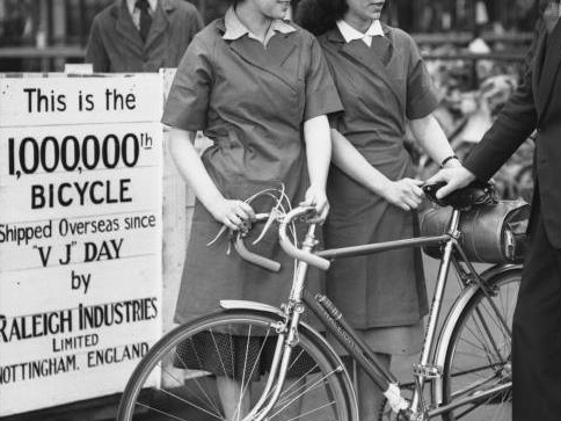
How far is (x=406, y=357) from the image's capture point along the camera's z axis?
5.11 metres

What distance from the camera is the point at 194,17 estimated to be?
309 inches

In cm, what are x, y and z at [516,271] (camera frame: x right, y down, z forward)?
(79, 21, 497)

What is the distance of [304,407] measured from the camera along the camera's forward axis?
18.8ft

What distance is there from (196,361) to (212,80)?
0.87m

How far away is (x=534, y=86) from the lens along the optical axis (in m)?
4.58

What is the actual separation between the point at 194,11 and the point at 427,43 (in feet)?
18.7

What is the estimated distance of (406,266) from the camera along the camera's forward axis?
4976 millimetres

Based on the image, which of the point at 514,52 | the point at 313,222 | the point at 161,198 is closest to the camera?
the point at 313,222

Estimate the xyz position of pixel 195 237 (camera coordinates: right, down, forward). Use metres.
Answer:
(-0.26, 0.08, 4.63)

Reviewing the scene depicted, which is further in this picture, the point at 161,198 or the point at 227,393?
the point at 161,198

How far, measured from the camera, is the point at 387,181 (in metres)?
4.85

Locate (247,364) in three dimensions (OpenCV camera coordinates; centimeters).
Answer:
(-10, 46, 454)

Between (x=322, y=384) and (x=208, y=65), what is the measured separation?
3.40 feet

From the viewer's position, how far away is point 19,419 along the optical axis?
5395 millimetres

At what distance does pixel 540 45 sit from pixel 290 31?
2.61 ft

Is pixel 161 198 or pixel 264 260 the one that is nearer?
pixel 264 260

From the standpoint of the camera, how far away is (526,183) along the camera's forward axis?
35.7 feet

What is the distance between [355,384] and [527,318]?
0.70 m

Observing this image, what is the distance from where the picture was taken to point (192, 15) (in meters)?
7.84

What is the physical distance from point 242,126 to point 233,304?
634mm

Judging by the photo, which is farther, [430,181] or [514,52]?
[514,52]

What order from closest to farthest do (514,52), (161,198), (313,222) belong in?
(313,222) → (161,198) → (514,52)
